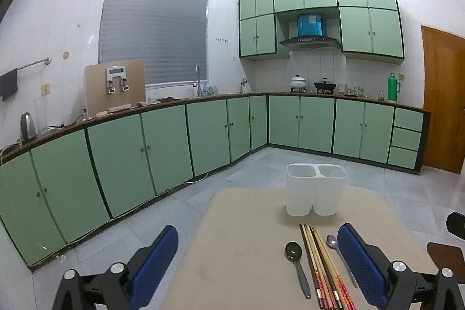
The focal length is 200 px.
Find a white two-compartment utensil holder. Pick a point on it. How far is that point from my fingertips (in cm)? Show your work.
Where the fingertips would meet: pixel (257, 220), depth: about 13.1 cm
White two-compartment utensil holder: pixel (312, 184), depth: about 46.3 cm
Forward = object depth - fingertip depth = 46.3 - 13.1 = 33.2 cm
Right of the fingertips: about 13.1 cm
Down from the fingertips: about 0.2 cm
Total distance = sqrt(forward^2 + right^2 + down^2) = sqrt(33.2^2 + 13.1^2 + 0.2^2) = 35.7 cm
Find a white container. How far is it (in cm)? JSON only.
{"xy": [303, 197], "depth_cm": 48.2}
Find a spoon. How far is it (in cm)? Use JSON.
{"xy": [292, 249], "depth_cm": 38.8}
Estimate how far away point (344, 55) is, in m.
2.115
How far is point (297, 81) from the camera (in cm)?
248.2
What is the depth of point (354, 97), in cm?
203.8
